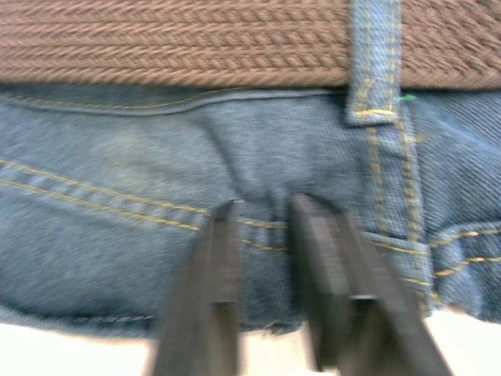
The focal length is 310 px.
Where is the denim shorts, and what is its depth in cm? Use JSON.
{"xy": [115, 172], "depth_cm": 11.2}
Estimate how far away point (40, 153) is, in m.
0.12
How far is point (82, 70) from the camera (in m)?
0.11
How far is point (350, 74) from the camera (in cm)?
8.9
